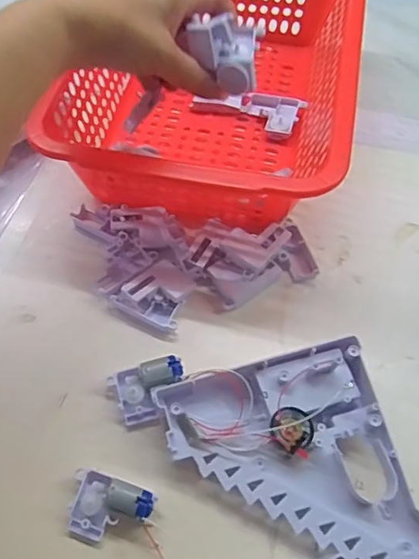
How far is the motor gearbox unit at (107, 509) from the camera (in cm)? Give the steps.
Edges: (77, 474), (156, 500)
True span ≈ 5.0 cm
Apparent span = √((156 - 77)² + (500 - 474)²) = 83 px
Focal length ≈ 520 px
Depth = focal length · true span / apparent span = 520 · 5.0 / 83 = 31.3 cm
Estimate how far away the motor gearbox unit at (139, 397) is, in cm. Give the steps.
Edges: (112, 395), (183, 367)
True span ≈ 5.1 cm
Apparent span = √((183 - 112)² + (395 - 367)²) = 76 px
Depth = focal length · true span / apparent span = 520 · 5.1 / 76 = 34.9 cm
